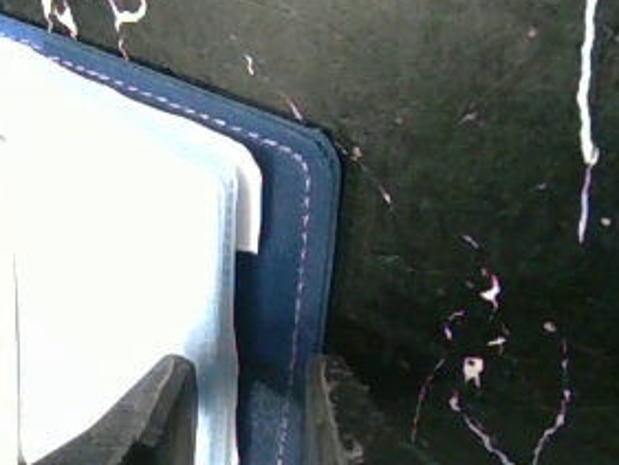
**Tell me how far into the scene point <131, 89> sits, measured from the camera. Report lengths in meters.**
Roughly 0.151 meters.

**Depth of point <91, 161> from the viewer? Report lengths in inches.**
Roughly 6.1 inches.

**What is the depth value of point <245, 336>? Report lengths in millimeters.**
Roughly 157 millimeters.

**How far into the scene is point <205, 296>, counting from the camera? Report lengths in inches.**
Roughly 6.0 inches.

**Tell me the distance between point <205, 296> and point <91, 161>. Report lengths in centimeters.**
Roughly 2.9 centimeters.

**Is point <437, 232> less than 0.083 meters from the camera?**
No.

